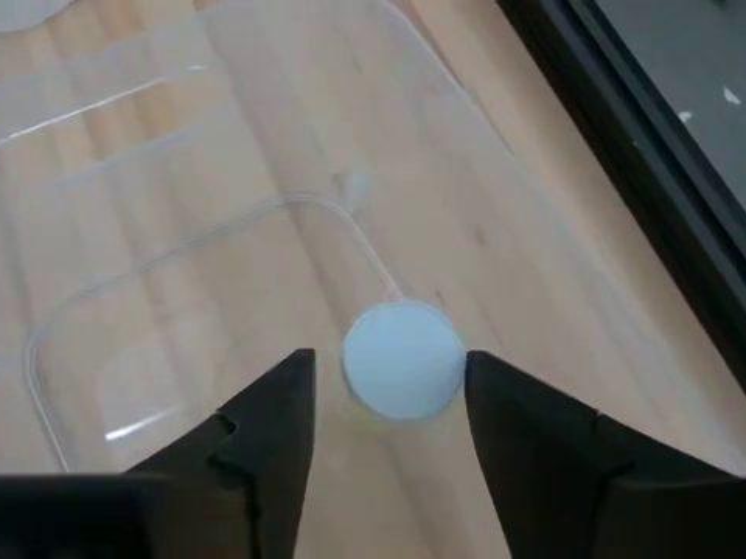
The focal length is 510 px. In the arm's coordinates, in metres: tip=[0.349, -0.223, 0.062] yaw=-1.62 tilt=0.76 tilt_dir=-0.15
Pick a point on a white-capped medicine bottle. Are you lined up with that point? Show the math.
White-capped medicine bottle: pixel (400, 362)
Going straight down, the gripper lands at: (397, 368)
Gap right in the image ≈ 0.000 m
Gap up in the image ≈ 0.000 m
Image right, in the arm's axes = (cos(yaw), sin(yaw)) = (cos(-1.62), sin(-1.62)) = (-0.049, -0.999)
Image up, in the arm's axes = (-sin(yaw), cos(yaw)) = (0.999, -0.049)
Move = gap right * image right + gap up * image up = 0.000 * (-0.049, -0.999) + 0.000 * (0.999, -0.049) = (0.000, 0.000) m
Target = tip + move = (0.349, -0.223) + (0.000, 0.000) = (0.349, -0.223) m
Length of the move = sqrt(0.000^2 + 0.000^2) = 0.000 m
Lined up (within 0.02 m)? 0.000 < 0.02, so yes
